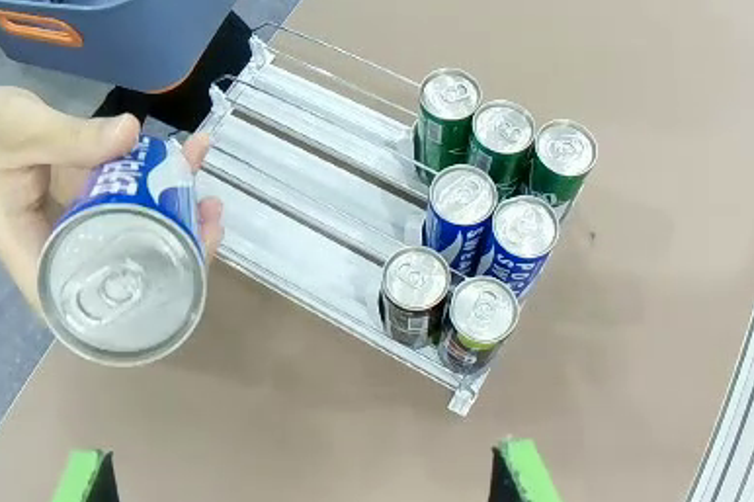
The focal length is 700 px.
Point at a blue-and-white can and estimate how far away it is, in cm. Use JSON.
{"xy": [522, 239], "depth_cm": 50.4}
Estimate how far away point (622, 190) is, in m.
0.663
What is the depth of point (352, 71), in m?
0.748
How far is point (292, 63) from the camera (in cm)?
76.1
